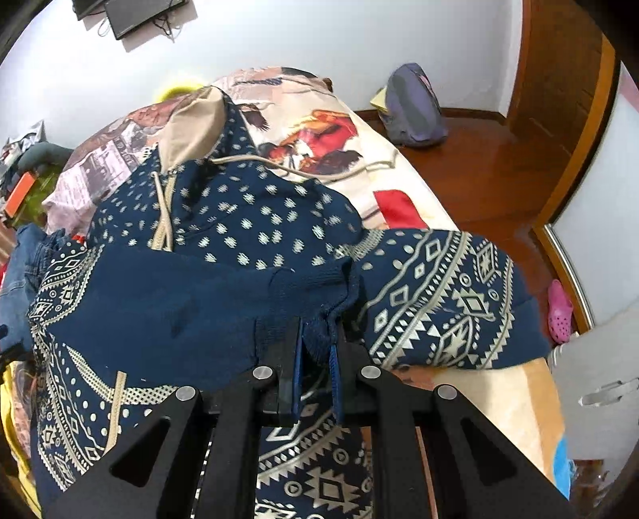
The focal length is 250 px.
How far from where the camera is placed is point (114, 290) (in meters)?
0.19

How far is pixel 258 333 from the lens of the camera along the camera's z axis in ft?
0.46

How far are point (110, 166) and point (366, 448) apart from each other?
0.65 metres

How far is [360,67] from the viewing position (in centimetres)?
100.7

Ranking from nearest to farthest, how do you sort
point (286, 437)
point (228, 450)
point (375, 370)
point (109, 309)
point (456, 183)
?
1. point (228, 450)
2. point (375, 370)
3. point (286, 437)
4. point (109, 309)
5. point (456, 183)

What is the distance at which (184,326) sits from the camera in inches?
6.16

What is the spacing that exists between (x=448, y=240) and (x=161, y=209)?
301mm

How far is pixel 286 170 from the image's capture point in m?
0.35

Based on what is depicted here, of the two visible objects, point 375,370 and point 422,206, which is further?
point 422,206

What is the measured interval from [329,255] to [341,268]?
5.3 centimetres

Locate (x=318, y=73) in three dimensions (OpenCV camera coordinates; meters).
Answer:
(0.005, -0.965, 1.019)

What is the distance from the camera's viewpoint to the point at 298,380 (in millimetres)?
72

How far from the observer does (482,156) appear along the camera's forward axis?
3.516ft

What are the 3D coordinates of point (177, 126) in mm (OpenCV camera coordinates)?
(-199, -191, 270)

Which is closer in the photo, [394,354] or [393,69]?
[394,354]

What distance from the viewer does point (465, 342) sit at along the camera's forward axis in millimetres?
136

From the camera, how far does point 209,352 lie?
0.470 feet

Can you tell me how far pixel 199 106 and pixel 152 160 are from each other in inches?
5.09

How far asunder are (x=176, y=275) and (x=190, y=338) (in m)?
0.07

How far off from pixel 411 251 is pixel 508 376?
0.13m

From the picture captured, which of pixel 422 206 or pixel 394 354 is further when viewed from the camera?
pixel 422 206

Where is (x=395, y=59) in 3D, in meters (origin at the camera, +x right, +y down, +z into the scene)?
(0.421, -1.088, 0.970)

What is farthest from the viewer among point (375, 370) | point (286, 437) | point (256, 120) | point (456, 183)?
point (456, 183)
